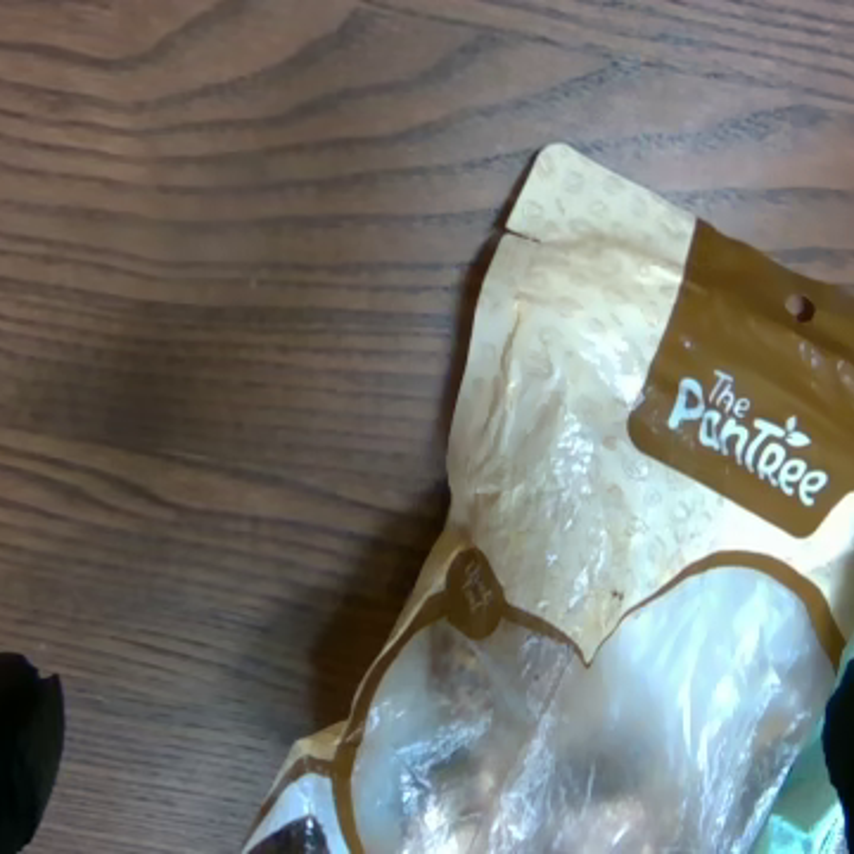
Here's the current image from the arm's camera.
<question>A person stands in front of the camera, facing it. Which of their hands, right or left, is nearer to the brown pouch at pixel <715, 423>?</question>
<answer>left</answer>
<question>If the gripper was sweeping leftward in the camera view to line up with the brown pouch at pixel <715, 423> and stopped now, which describes its error, overshot or stopped short?</question>
<answer>overshot</answer>
